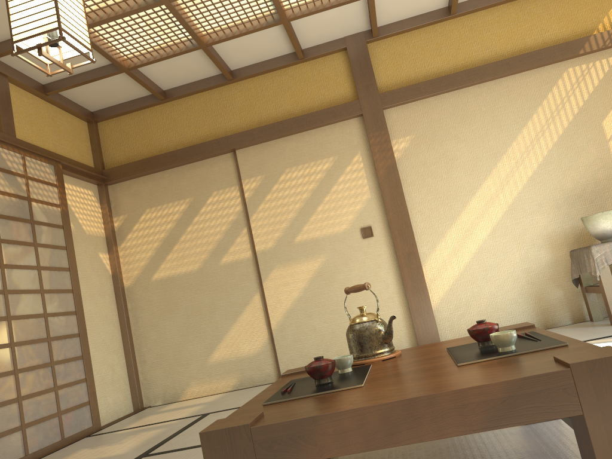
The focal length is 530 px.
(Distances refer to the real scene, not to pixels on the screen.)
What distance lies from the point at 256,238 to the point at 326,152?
1052 mm

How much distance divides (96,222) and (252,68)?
2125 millimetres

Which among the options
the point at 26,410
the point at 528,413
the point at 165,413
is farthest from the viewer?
the point at 165,413

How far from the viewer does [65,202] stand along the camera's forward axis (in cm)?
452

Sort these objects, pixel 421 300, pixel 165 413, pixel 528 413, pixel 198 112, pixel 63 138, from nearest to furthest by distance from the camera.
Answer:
1. pixel 528 413
2. pixel 165 413
3. pixel 421 300
4. pixel 63 138
5. pixel 198 112

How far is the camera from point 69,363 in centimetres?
410

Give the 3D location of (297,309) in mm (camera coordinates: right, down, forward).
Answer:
(-74, 741, 4885)

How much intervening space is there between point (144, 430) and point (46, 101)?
3030 millimetres

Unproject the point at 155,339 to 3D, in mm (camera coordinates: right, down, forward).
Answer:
(-1456, 1062, 5134)

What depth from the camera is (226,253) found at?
16.7ft

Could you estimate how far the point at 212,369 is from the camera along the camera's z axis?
5.00 m

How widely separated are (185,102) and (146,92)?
1.29 ft

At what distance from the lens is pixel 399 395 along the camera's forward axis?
1264mm

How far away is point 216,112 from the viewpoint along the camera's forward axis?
5.24 metres

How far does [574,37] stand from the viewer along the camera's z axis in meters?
4.69

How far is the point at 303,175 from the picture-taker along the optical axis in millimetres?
5013

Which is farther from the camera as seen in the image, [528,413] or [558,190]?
[558,190]

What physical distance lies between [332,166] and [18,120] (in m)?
2.70

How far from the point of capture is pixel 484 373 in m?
1.30

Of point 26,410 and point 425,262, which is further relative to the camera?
point 425,262

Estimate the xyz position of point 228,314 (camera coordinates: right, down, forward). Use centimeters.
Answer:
(-74, 81, 503)

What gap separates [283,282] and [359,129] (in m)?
1.59
